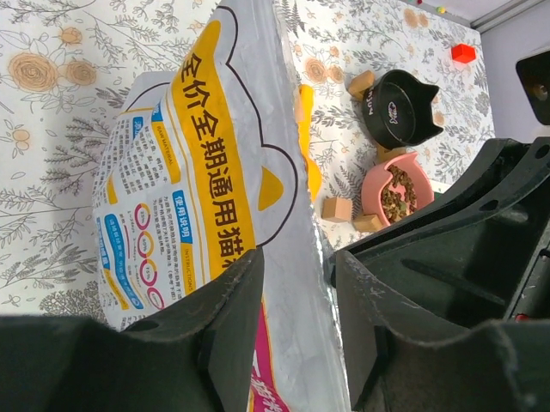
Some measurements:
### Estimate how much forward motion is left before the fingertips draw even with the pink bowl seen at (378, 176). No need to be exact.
31 centimetres.

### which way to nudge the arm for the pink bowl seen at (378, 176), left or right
Right.

